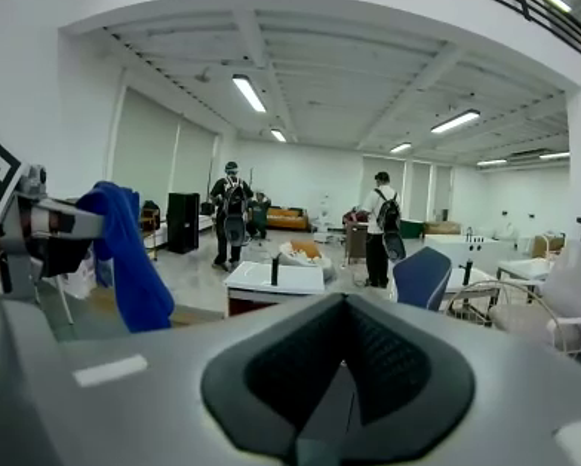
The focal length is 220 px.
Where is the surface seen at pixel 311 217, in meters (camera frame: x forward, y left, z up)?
(5.580, -0.525, 0.380)

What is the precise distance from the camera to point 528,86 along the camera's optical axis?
133.9 cm

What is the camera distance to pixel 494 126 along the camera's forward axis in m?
2.563

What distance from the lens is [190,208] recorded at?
4.165m

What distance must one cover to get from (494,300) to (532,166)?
16.332 feet

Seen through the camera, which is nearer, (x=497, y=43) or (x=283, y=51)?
(x=497, y=43)

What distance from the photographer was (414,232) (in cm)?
520.3

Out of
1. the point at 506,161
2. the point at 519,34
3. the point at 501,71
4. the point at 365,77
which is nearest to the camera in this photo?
the point at 519,34

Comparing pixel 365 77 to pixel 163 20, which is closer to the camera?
pixel 163 20

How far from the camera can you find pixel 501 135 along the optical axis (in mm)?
2995

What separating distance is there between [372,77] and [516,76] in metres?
1.815

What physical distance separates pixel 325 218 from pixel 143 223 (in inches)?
150.86

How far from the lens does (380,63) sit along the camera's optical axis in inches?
75.54

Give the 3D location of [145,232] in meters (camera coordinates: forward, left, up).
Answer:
(3.524, 2.340, -0.059)

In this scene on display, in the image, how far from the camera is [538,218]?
10.608 feet

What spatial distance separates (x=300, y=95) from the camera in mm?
3323

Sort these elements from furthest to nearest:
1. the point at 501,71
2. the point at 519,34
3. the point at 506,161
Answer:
the point at 506,161
the point at 501,71
the point at 519,34

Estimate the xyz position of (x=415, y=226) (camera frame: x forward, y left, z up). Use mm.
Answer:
(5169, -3179, 81)

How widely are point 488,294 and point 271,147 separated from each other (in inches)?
208.75

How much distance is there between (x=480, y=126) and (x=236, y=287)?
467.8 centimetres

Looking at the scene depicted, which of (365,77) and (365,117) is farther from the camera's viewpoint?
(365,117)

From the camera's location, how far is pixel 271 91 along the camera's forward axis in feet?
10.210

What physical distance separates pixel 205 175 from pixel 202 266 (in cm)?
290.5
